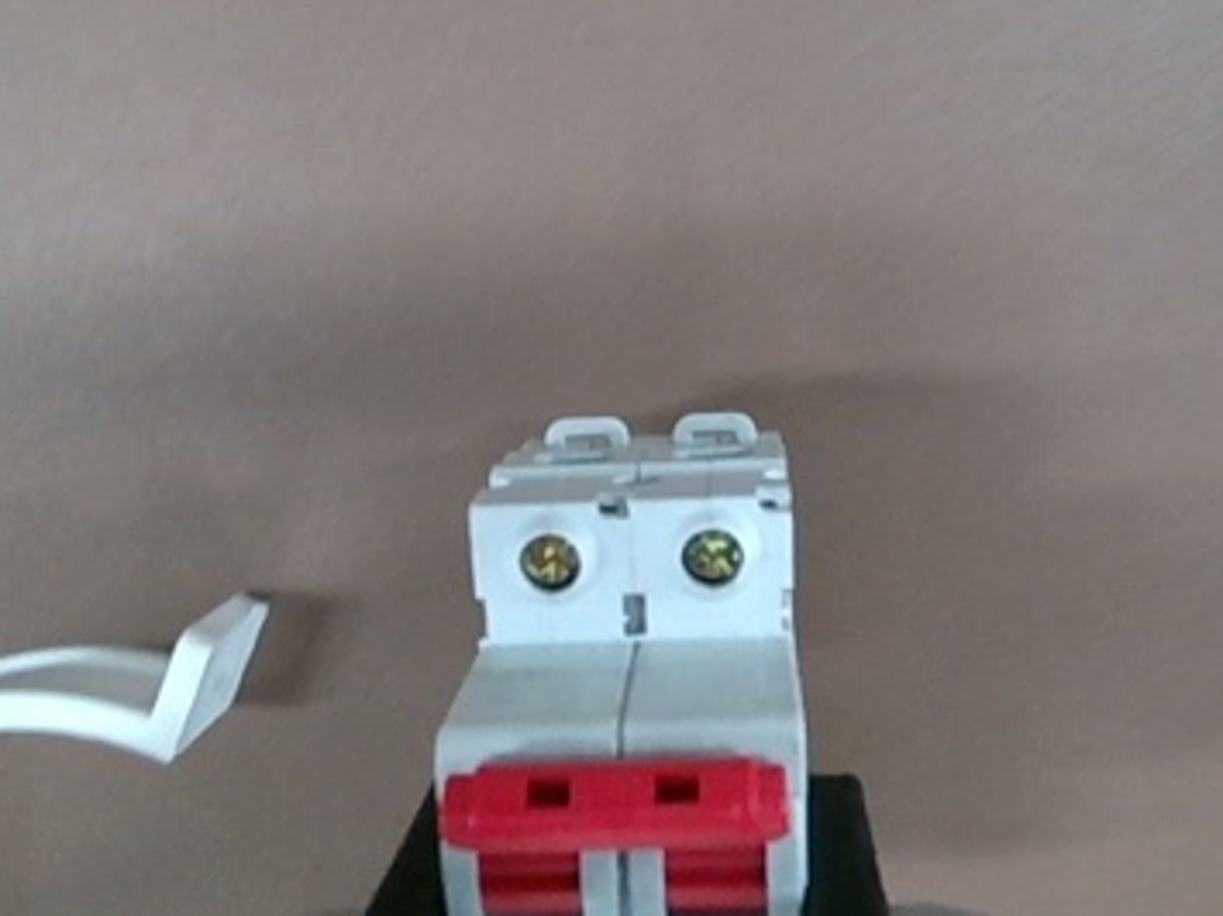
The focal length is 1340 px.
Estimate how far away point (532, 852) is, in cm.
12.7
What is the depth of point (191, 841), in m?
0.232
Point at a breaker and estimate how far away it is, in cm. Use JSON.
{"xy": [621, 766], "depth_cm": 12.5}
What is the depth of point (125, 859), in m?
0.234
